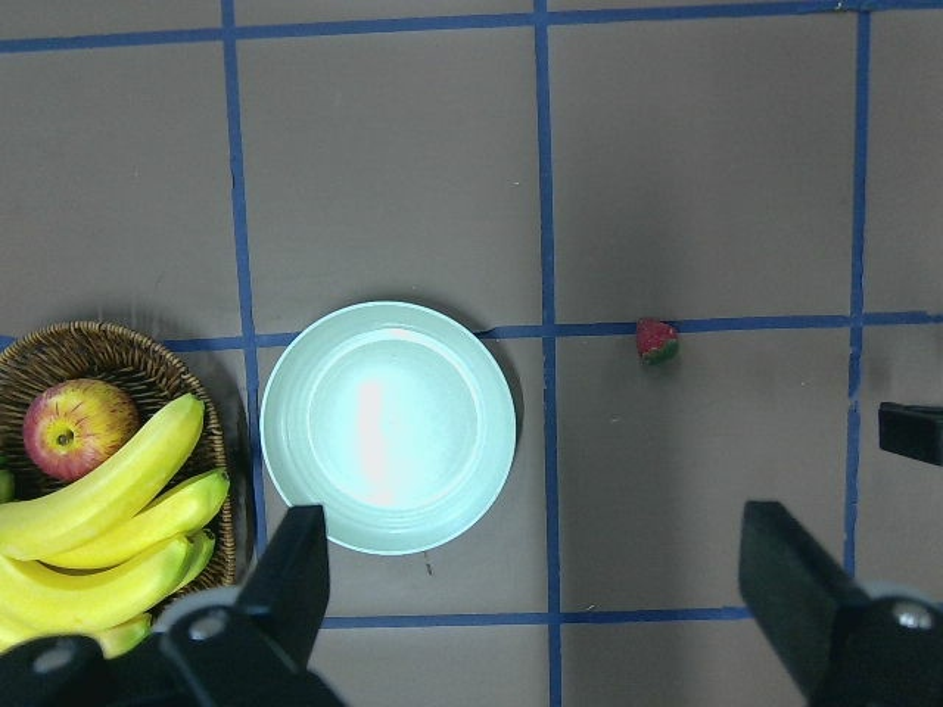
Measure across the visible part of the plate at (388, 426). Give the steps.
Actual size: about 19.8 cm
Opposite edges: (289, 345), (488, 507)
Size in pixels = sqrt((488 - 289)^2 + (507 - 345)^2) = 257 px
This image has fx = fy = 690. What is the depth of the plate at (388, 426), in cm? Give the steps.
Distance from the camera = focal length * actual size / size in pixels = 690 * 19.8 / 257 = 53.2 cm
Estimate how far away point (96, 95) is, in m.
0.530
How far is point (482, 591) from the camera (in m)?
0.566
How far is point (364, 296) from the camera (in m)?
0.543
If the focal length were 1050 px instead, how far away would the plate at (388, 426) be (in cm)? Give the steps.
Distance from the camera = focal length * actual size / size in pixels = 1050 * 19.8 / 257 = 80.9 cm
